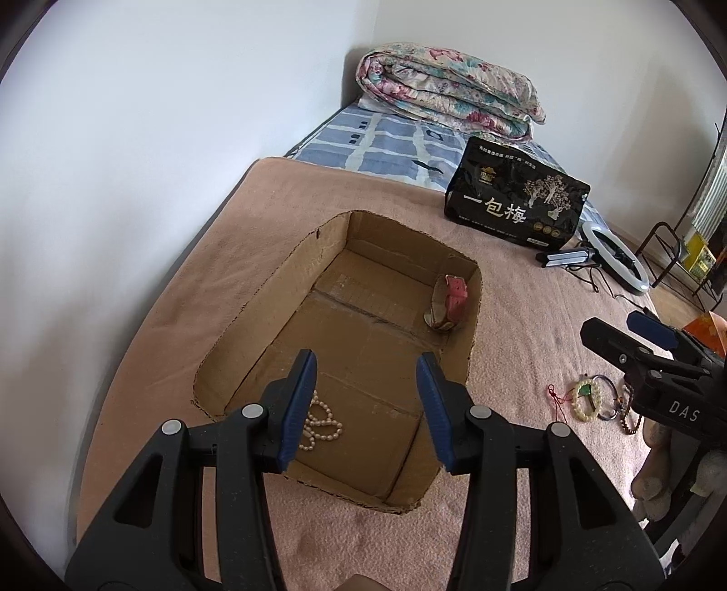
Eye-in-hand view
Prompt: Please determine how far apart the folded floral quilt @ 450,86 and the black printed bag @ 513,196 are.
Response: 72.5 cm

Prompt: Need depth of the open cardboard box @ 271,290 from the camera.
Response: 23.4 cm

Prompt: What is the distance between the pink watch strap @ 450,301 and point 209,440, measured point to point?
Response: 23.2 cm

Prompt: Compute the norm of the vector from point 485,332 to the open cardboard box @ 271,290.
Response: 24.1 cm

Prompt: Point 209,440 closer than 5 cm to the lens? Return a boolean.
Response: false

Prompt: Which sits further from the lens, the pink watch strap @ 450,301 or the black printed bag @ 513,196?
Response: the black printed bag

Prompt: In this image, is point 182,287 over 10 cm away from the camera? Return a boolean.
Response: true

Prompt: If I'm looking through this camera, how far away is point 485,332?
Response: 30.8 cm

